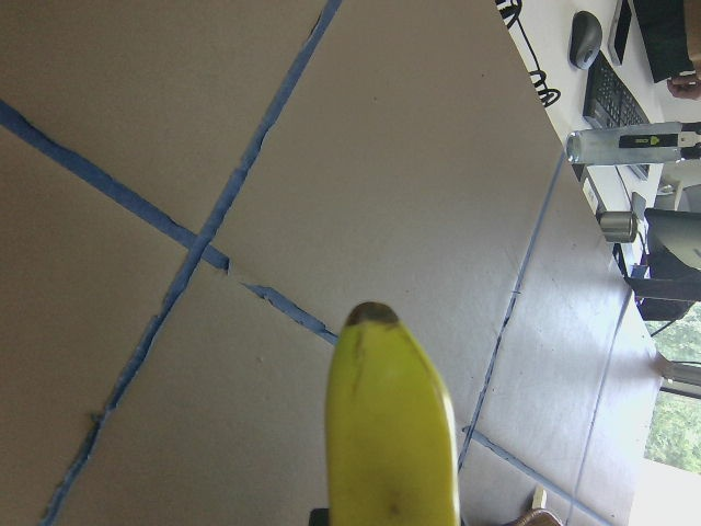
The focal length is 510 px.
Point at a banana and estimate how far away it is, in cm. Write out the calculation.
Position in the image: (390, 437)
Opposite edges: (325, 419), (451, 412)
Span in the image = √((451 − 325)² + (419 − 412)²) = 126 px
Physical span ≈ 3.7 cm
Depth = focal length × physical span / span in the image = 510 × 3.7 / 126 = 15.0 cm
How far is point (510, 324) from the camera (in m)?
0.623
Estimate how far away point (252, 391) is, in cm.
34.9
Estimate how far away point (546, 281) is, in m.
0.689
